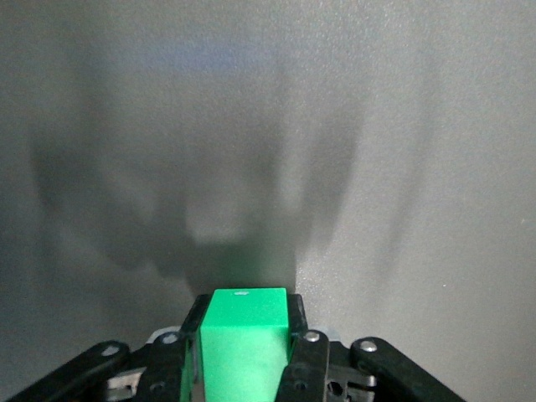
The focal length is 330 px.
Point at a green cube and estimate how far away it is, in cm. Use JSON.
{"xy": [244, 327], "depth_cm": 12.2}
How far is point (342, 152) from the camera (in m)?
0.14
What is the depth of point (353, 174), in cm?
14.6
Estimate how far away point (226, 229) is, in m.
0.15
